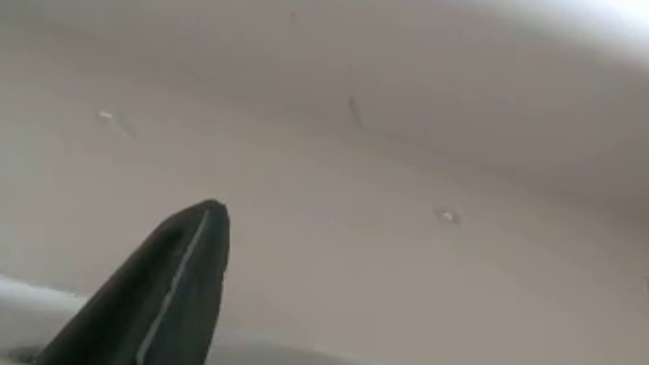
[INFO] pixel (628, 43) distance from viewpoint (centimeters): 24
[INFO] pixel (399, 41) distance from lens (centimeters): 24
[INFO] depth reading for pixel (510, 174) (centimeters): 26
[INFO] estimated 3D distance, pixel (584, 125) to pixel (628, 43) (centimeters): 3
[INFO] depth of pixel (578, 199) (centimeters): 26
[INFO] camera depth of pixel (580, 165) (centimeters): 25
